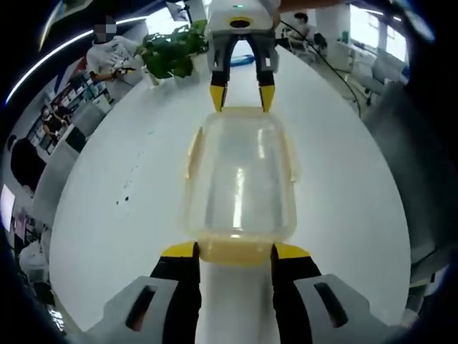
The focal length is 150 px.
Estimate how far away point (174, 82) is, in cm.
61.9
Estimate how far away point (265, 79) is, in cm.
18.3
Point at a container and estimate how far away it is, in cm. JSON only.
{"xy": [239, 208], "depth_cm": 19.8}
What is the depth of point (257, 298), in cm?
14.5
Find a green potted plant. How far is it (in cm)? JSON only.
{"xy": [167, 54], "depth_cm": 39.9}
